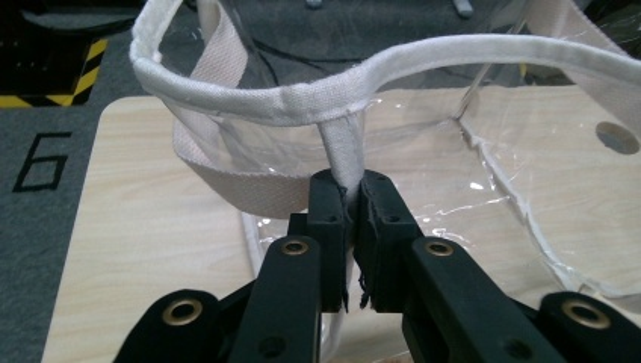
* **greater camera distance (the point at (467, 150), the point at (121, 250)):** the point at (467, 150)
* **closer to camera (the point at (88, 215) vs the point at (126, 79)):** the point at (88, 215)
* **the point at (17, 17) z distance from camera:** 41.7 inches
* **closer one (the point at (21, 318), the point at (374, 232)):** the point at (374, 232)
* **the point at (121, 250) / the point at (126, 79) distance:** 46.0 inches
